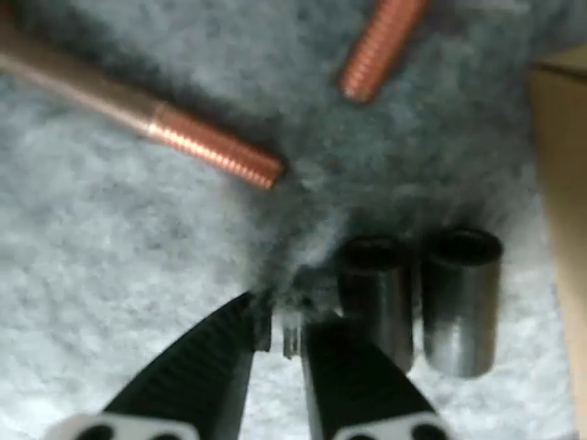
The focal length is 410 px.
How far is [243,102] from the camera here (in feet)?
0.275

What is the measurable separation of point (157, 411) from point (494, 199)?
7.8 centimetres

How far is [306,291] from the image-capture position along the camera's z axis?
0.334ft

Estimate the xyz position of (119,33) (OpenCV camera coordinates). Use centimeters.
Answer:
(-3.6, -3.7, 8.1)

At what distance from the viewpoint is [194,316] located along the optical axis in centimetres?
11.2

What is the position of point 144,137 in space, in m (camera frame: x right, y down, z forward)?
(-0.035, -0.018, 0.090)

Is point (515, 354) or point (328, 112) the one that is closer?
point (328, 112)

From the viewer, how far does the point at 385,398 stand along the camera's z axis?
0.080 meters

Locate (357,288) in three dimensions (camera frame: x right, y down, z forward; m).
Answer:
(0.012, 0.015, 0.091)

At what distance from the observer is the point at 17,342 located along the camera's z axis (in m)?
0.128

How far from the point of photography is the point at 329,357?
9.2 centimetres

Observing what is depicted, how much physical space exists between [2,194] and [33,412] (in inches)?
3.46

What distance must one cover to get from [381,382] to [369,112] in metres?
0.054

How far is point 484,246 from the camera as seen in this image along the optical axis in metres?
0.087

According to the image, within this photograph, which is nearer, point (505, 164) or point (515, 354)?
point (505, 164)

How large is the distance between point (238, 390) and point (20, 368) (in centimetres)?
8.7

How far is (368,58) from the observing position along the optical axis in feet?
0.238

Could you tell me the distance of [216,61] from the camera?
0.081m

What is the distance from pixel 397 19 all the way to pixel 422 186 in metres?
0.034
